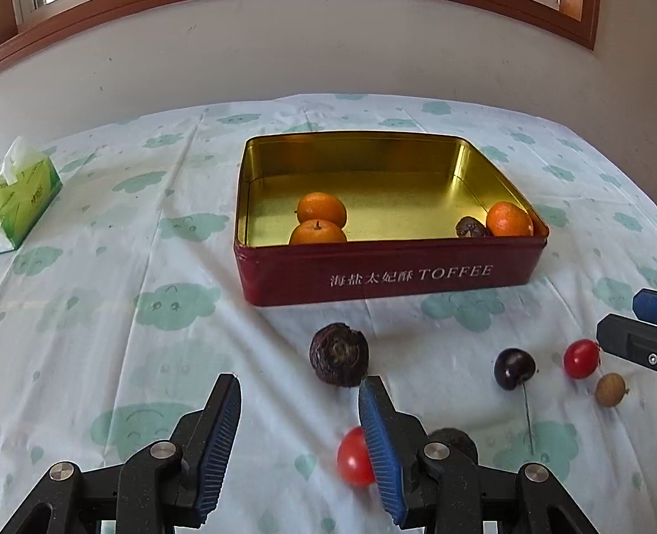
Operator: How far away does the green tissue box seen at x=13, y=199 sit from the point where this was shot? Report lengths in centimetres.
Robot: 27.5 cm
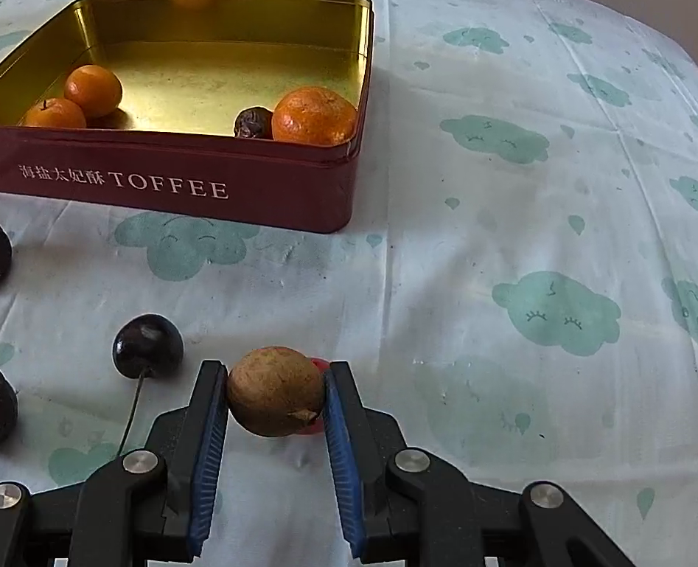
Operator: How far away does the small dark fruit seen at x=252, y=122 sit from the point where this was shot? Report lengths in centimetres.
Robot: 20.7 cm
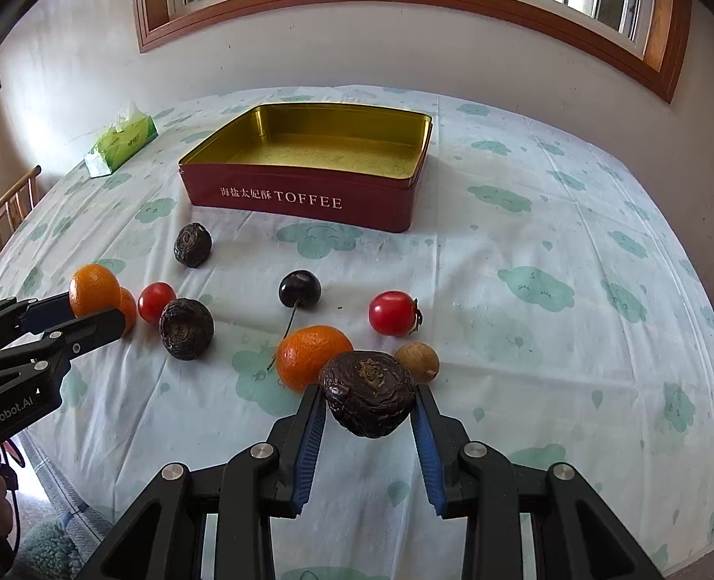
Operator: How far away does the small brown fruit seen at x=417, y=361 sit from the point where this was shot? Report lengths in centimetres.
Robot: 15.7 cm
